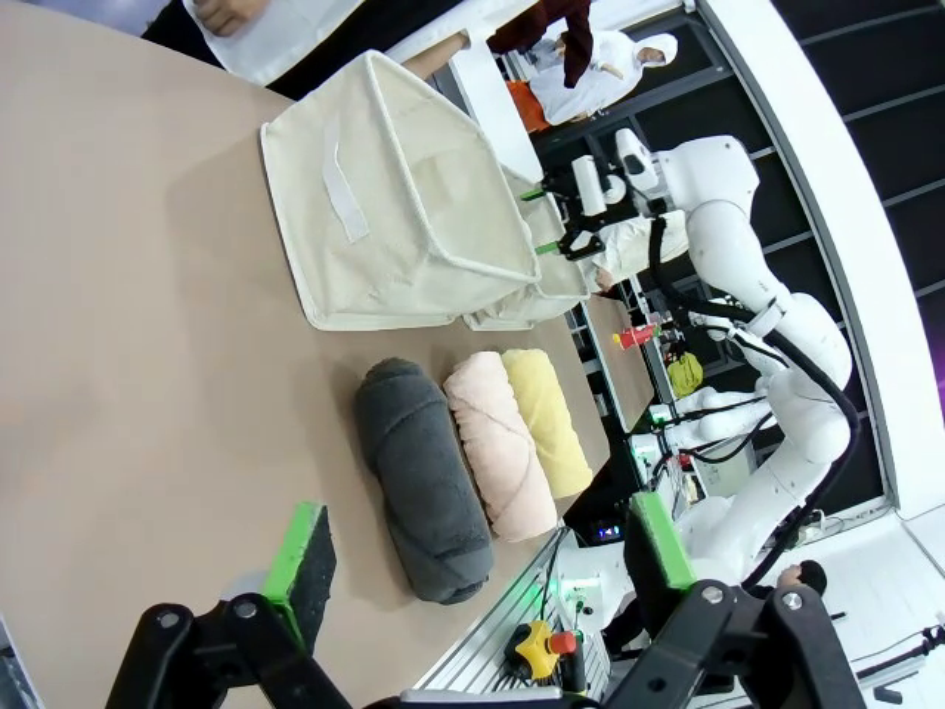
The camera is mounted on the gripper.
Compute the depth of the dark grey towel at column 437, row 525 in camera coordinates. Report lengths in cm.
41.4 centimetres
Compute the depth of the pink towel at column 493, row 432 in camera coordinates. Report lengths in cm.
58.2 centimetres
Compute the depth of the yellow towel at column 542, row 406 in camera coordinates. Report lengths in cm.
73.2 centimetres
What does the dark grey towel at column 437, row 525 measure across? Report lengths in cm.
7.0 centimetres
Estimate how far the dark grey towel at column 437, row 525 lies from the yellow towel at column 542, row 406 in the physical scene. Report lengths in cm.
34.8 centimetres
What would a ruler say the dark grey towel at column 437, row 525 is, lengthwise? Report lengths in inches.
8.3 inches
